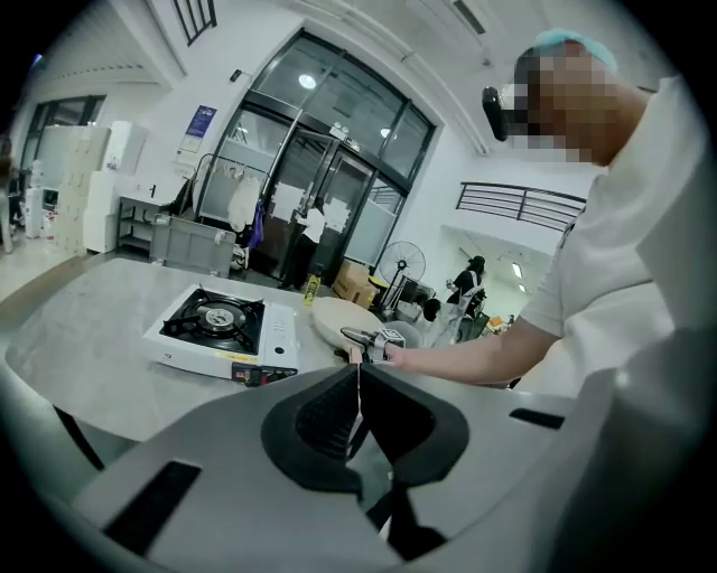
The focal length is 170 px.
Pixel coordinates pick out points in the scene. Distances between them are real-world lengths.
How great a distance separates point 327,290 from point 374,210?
1.858 m

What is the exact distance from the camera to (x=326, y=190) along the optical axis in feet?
8.761

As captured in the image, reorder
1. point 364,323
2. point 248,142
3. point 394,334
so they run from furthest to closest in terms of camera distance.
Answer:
point 248,142 > point 364,323 > point 394,334

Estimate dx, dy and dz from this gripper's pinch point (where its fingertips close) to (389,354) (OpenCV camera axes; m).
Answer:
(0.075, 0.133, 0.317)

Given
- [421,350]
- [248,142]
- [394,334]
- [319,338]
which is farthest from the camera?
[248,142]

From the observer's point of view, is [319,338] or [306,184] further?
[306,184]

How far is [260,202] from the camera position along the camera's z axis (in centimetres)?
204.0

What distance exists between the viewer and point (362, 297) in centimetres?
282.6

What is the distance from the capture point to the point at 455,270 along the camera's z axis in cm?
455.8

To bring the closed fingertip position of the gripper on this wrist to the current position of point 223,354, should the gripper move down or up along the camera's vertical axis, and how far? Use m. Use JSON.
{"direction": "down", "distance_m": 0.084}

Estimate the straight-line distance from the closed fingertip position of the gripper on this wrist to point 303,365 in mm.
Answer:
407

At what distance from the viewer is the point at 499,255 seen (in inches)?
140.96

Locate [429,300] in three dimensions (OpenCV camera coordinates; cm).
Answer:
(143.1, 33.0, 323.6)

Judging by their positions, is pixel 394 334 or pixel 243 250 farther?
pixel 243 250

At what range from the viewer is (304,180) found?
2.446 metres

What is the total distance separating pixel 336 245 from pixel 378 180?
1570 millimetres

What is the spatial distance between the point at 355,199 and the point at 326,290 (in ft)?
5.882

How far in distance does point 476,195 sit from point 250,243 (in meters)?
4.646

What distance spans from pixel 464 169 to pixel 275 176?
4332 mm

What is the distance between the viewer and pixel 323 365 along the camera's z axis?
0.474 m

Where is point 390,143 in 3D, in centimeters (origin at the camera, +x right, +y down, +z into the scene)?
(65.2, -283.8, 281.9)

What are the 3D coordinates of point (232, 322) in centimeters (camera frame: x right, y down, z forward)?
(-29.7, 9.2, 34.4)

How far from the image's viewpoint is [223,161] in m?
1.726

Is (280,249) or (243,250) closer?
(243,250)

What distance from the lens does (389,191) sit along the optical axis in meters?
3.290

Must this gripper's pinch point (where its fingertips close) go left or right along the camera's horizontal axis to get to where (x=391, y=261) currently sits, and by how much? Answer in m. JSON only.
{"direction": "right", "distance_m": 0.592}

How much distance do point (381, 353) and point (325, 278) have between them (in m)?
2.987
